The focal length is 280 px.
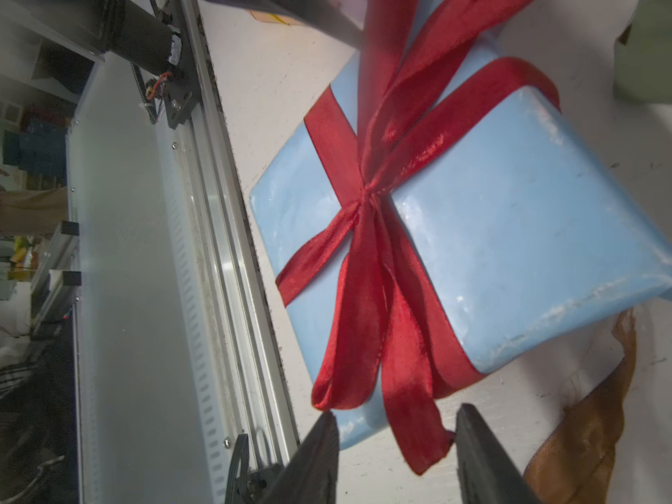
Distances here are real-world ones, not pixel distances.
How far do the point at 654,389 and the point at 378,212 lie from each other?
0.458ft

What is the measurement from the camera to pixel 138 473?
0.40 m

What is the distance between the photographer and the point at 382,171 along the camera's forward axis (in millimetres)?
110

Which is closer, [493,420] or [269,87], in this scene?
[493,420]

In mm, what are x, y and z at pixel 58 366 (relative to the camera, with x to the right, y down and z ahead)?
(-552, 215, 644)

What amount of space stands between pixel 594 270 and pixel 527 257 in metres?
0.02

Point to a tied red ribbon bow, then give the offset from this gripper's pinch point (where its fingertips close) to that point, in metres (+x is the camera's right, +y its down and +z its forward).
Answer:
(370, 192), offset (0.001, -0.075, 0.019)

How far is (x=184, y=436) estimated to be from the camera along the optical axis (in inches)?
13.10

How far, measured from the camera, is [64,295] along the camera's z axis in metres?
0.61

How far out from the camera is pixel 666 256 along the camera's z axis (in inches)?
2.38

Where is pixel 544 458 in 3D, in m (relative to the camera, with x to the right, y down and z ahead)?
(0.105, 0.097, 0.126)

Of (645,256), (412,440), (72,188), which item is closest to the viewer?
(645,256)

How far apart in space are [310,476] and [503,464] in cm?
4.4

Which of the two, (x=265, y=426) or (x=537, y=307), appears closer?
(x=537, y=307)

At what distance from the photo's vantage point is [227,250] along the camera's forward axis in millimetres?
314

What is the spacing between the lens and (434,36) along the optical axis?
9.7 centimetres

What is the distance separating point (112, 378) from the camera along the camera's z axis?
477 mm

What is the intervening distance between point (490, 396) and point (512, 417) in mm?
14
